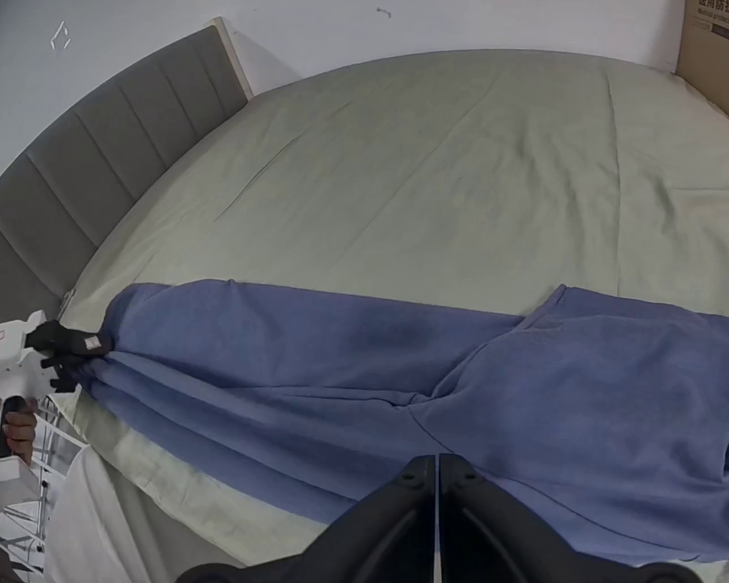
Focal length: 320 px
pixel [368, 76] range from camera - 74.7 centimeters
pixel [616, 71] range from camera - 51.4 centimeters
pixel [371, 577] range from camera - 4.8 centimeters
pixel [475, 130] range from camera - 38.4 centimeters
